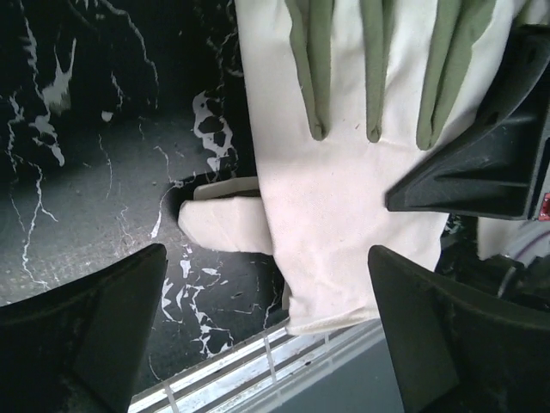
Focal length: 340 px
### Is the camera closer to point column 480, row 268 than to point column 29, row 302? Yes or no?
No

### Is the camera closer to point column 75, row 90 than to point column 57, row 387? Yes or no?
No

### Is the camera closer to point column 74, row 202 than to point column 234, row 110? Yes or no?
Yes

